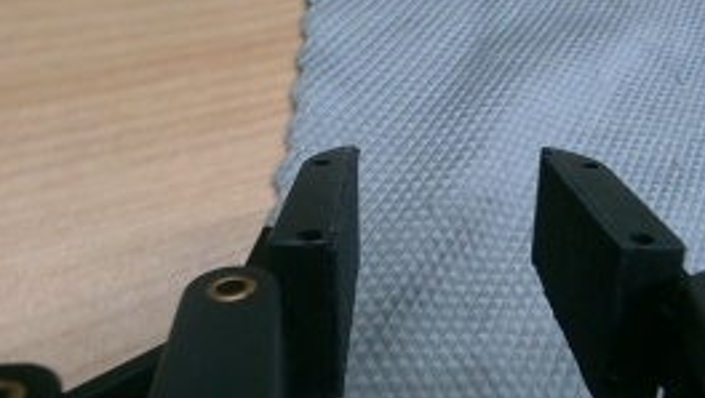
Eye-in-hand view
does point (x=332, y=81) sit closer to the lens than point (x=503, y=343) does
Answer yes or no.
No.
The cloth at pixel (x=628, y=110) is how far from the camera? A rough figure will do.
~7 inches.
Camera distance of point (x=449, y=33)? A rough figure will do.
~7 inches.
